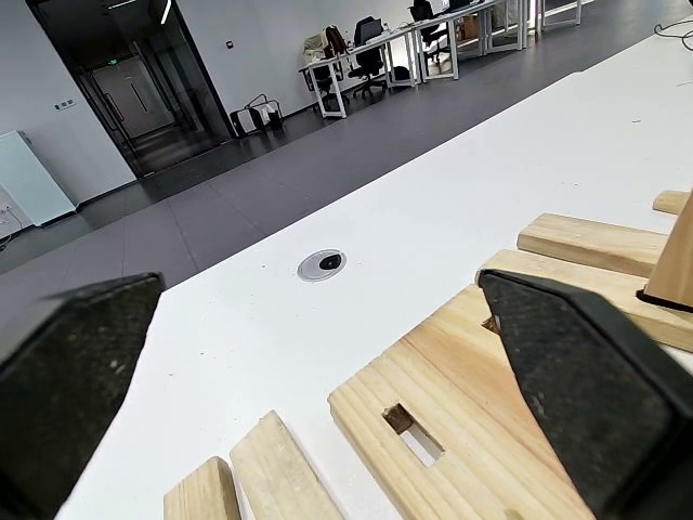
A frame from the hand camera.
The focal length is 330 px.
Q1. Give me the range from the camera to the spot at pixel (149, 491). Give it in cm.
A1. about 22.1 centimeters

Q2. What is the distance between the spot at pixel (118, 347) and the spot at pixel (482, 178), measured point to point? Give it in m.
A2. about 0.508 meters

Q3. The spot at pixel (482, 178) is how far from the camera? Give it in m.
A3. about 0.484 meters

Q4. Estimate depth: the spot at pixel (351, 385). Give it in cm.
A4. about 21.5 centimeters

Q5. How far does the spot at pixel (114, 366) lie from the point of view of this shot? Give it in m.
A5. about 0.074 meters

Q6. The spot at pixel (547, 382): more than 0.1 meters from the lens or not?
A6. no

